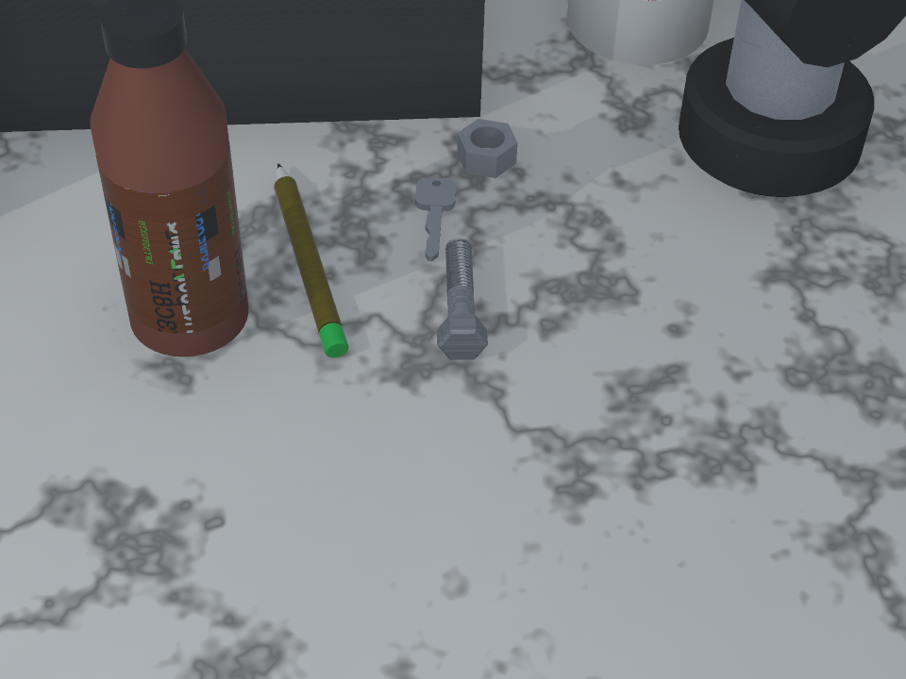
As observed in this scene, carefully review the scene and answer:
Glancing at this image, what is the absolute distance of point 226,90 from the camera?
752 mm

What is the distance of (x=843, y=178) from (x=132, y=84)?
350 mm

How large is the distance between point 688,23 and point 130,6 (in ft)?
1.088

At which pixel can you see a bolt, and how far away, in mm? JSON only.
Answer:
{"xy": [461, 317], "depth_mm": 657}

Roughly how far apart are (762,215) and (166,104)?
298 millimetres

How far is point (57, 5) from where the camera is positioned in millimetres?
709

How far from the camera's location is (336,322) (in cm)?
66.7

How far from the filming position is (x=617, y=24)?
2.595ft

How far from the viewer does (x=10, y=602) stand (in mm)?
581

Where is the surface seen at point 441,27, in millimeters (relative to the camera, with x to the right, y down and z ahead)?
(-6, -148, 733)

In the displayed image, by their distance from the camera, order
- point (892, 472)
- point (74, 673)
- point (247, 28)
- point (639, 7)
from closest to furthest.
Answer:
point (74, 673)
point (892, 472)
point (247, 28)
point (639, 7)

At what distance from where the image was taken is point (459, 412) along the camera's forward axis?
647 millimetres

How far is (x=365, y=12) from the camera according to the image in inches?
28.49

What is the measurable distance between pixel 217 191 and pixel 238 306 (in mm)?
70

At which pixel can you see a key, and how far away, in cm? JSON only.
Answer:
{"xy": [436, 203], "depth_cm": 72.7}

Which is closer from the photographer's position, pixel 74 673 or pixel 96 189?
pixel 74 673

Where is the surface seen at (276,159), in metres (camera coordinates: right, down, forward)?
(-0.085, -0.087, 0.751)

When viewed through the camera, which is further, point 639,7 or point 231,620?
point 639,7

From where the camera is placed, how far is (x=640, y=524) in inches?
24.01
